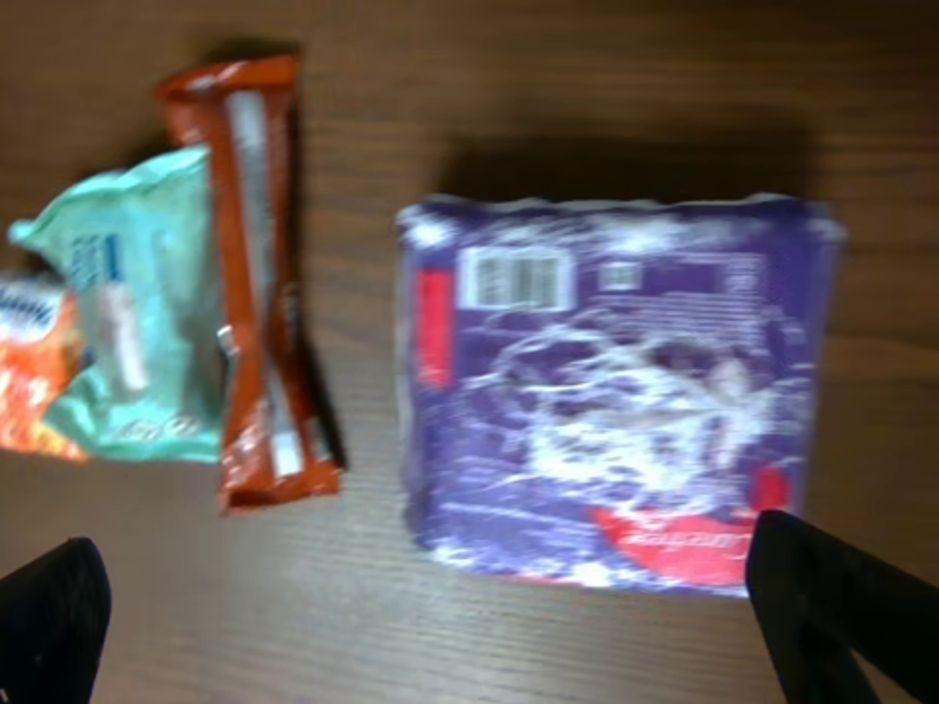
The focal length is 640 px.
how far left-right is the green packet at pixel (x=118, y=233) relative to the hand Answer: My estimate is 10.6cm to the left.
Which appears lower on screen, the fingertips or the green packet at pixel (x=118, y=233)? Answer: In the picture, the fingertips appear lower than the green packet at pixel (x=118, y=233).
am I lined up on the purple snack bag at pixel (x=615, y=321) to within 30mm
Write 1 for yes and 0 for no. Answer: 0
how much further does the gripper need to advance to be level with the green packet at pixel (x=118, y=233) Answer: I'd say 15.1cm.
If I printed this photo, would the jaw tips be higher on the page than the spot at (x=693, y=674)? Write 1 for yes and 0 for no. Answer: 1.
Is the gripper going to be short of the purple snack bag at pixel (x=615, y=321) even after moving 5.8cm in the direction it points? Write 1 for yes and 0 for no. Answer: 1
